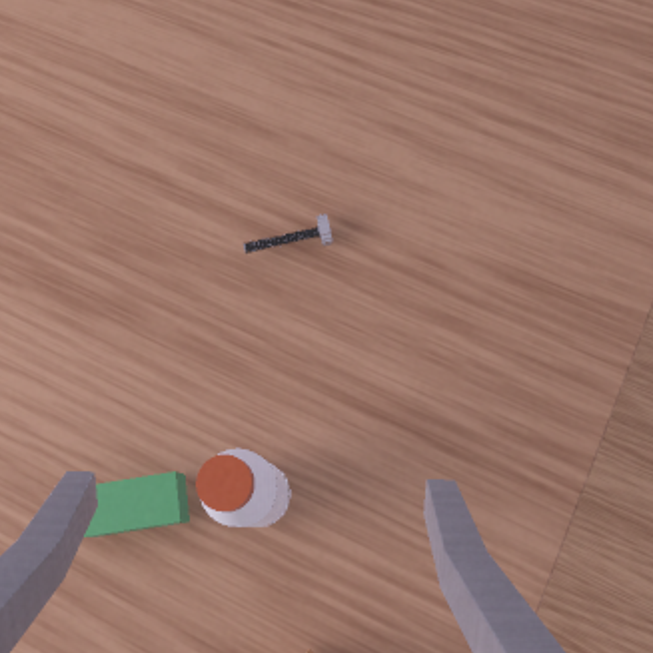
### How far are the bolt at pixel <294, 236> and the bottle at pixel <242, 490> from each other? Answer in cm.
22.8 centimetres

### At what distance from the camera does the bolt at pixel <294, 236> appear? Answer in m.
0.568 metres

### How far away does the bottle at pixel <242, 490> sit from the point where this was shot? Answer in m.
0.402 metres

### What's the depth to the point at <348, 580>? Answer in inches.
20.3 inches

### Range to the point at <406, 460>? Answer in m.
0.535 metres

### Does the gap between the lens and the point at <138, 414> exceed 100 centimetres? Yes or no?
No

